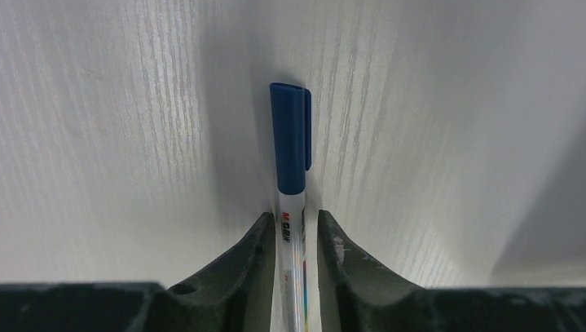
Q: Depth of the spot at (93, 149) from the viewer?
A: 12.4cm
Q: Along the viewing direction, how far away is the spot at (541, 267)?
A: 18.8cm
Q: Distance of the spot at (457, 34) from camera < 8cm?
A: no
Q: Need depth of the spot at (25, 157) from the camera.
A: 12.2cm
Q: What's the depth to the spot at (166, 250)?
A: 14.9cm
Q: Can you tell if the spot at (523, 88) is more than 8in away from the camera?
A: no
